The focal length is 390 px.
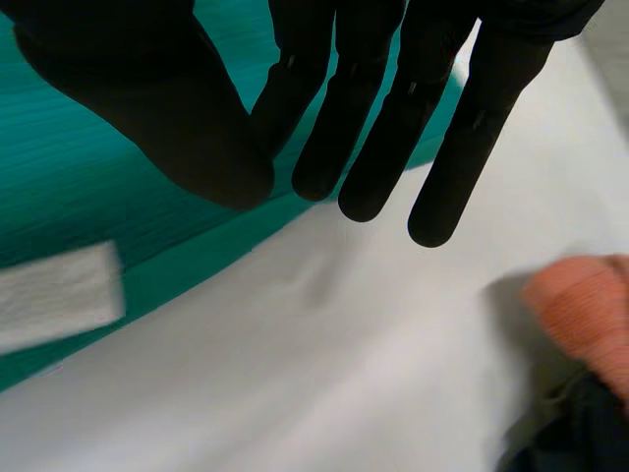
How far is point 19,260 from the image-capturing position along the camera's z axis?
0.468 ft

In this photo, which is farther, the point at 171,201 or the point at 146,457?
the point at 171,201

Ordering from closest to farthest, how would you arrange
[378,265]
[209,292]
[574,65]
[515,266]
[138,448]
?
[138,448]
[209,292]
[378,265]
[515,266]
[574,65]

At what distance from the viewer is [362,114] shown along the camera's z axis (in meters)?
0.135

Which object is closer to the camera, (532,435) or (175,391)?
(175,391)

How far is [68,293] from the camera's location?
145mm

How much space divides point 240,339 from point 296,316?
31mm

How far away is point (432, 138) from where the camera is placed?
27.7cm

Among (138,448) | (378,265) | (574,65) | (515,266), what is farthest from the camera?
(574,65)

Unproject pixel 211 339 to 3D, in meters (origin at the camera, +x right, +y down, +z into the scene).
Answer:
(-0.043, 0.046, 0.168)

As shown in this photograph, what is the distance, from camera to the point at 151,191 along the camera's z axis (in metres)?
0.174

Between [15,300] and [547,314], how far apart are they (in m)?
0.253

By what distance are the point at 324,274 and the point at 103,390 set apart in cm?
11.2

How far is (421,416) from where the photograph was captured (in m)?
0.212

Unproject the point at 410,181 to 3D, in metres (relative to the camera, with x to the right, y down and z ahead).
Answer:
(0.067, -0.035, 0.263)

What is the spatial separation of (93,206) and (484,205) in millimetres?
264

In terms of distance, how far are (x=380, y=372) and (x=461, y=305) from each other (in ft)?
0.267

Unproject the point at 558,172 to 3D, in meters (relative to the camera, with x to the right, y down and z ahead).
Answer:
(0.242, -0.059, 0.376)

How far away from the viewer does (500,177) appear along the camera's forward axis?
0.321 meters

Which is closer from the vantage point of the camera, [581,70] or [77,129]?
[77,129]

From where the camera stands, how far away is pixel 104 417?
14.1 centimetres

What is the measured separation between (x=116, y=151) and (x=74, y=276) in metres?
0.058

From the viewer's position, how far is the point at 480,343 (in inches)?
9.93
